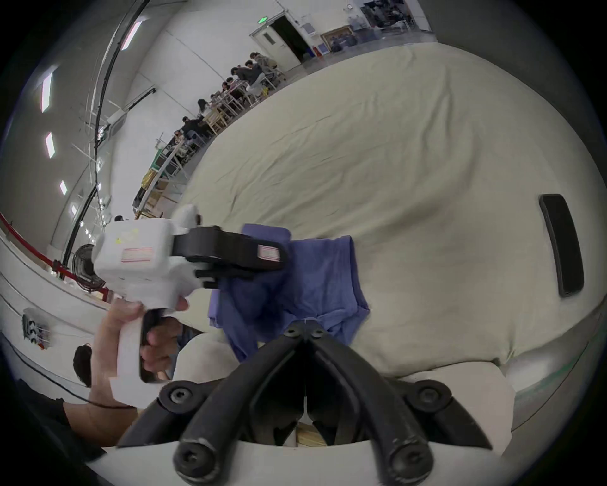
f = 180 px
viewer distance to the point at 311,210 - 32.2 cm
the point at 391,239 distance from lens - 22.5 cm
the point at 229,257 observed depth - 16.7 cm
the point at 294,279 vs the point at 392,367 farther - the point at 294,279
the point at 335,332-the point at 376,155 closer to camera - the point at 335,332
